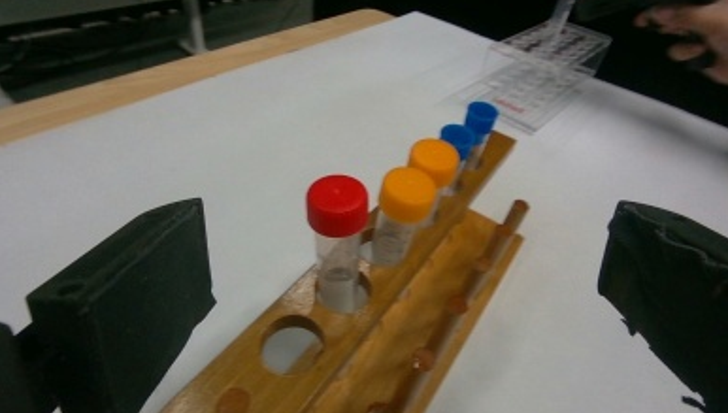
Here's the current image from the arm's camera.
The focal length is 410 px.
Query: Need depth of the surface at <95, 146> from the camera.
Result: It's about 34 cm away.
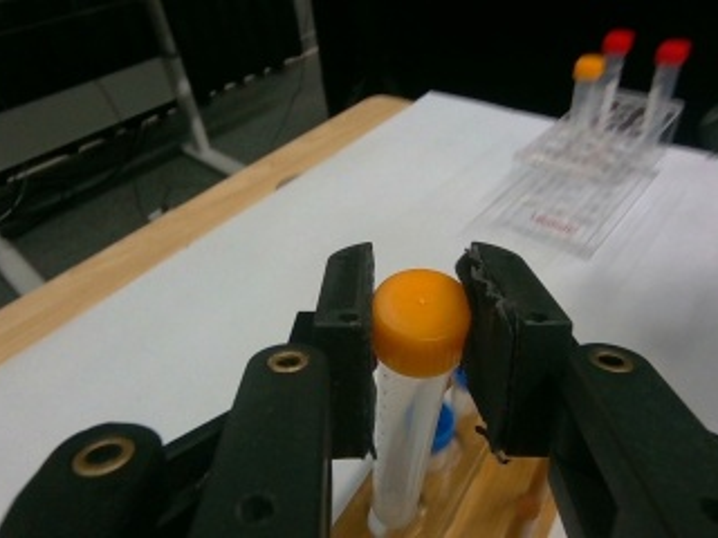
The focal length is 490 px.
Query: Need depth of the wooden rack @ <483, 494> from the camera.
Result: It's about 25 cm away.
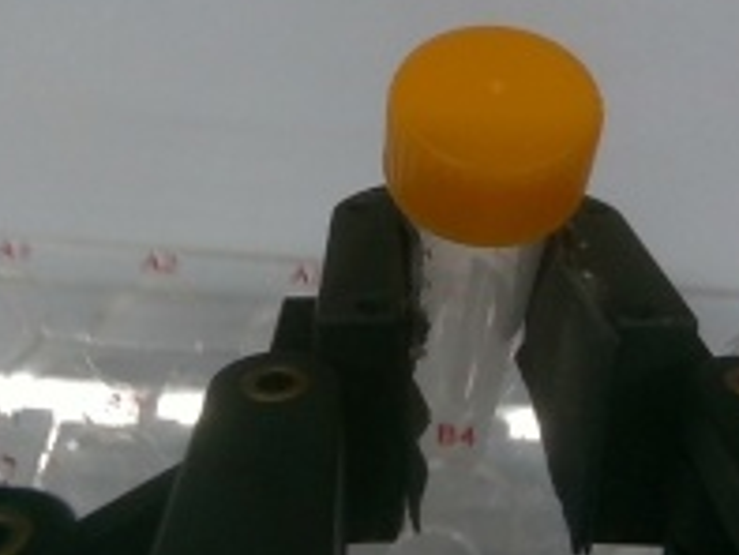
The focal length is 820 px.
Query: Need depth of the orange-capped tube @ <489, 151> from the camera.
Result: It's about 6 cm away.
